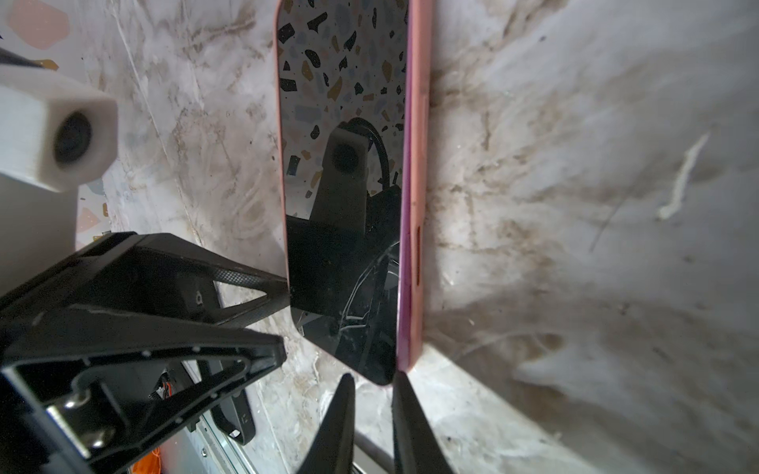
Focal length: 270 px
How far is the phone at (x=352, y=46) in front of your fingers, counting only the direction they point? Roughly is fine. -> The phone at (x=352, y=46): 0.05 m.
For the phone at (x=352, y=46), give the up-or-down offset from the gripper's boresight in the wrist image. Roughly is fine. -> Approximately 0.10 m up.
